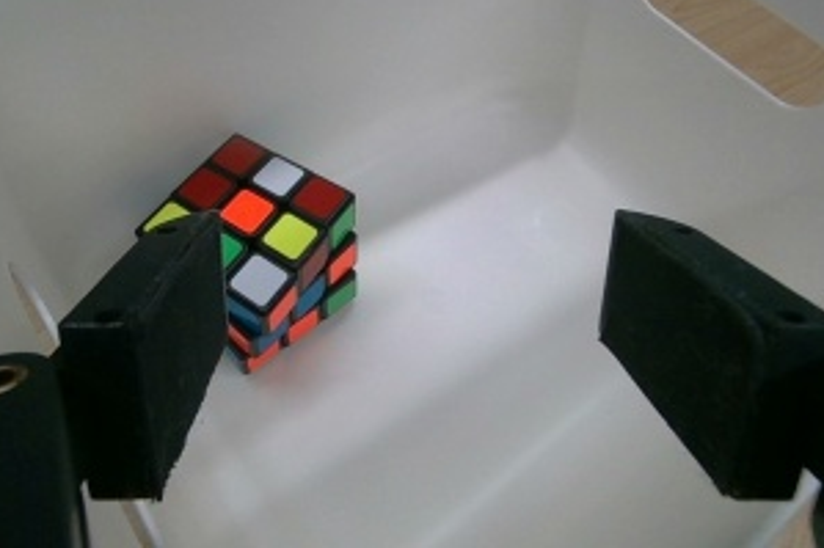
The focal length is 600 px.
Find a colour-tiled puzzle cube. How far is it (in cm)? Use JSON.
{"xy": [287, 210], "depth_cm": 21.0}
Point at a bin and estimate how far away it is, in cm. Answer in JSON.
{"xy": [414, 31], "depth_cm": 25.5}
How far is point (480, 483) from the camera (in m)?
0.22
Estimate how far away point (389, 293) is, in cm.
26.2
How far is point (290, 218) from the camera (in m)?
0.21
